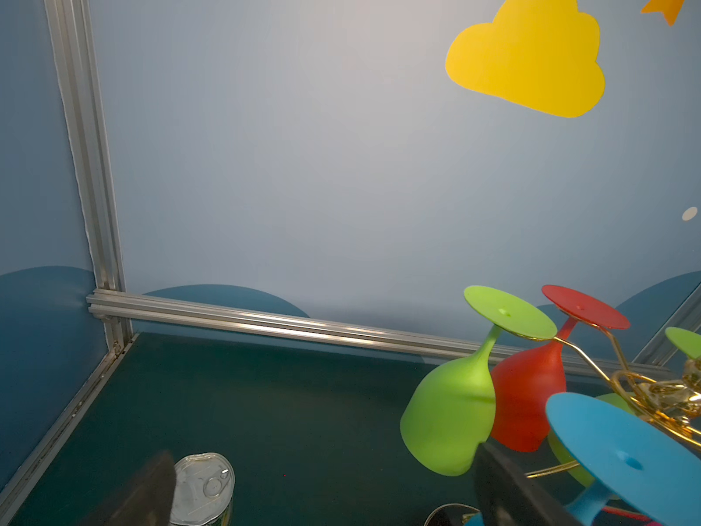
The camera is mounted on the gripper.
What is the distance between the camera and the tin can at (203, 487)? 11 in
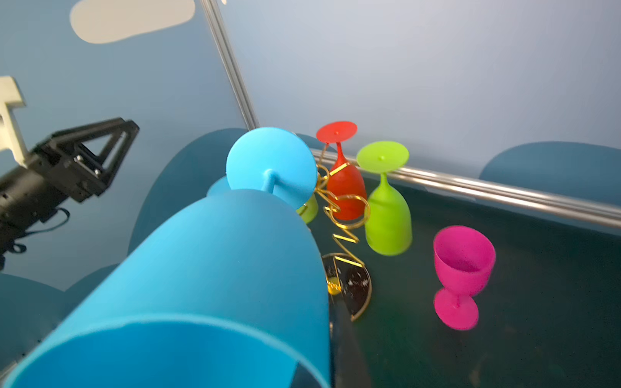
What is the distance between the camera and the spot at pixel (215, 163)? 37 in
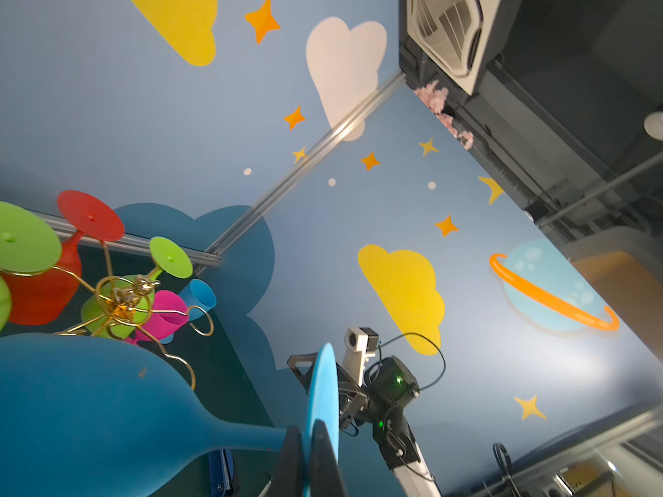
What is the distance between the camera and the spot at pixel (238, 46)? 22 in
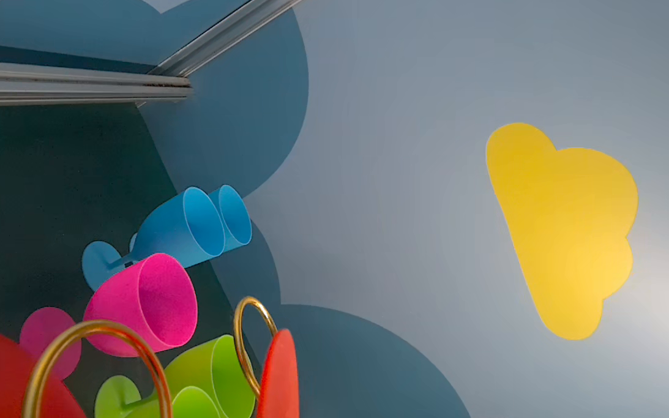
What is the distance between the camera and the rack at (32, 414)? 4 in
